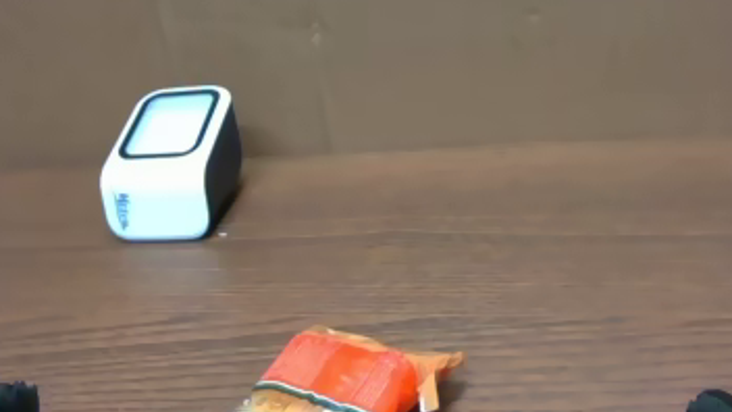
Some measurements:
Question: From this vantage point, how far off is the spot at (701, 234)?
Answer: About 45.3 cm.

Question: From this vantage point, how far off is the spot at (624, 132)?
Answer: About 59.3 cm.

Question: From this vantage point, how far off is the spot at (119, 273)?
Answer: About 50.7 cm.

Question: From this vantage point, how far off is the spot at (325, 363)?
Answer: About 33.4 cm.

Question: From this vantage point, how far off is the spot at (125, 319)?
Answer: About 45.4 cm.

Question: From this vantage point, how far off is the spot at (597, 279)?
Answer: About 42.7 cm.

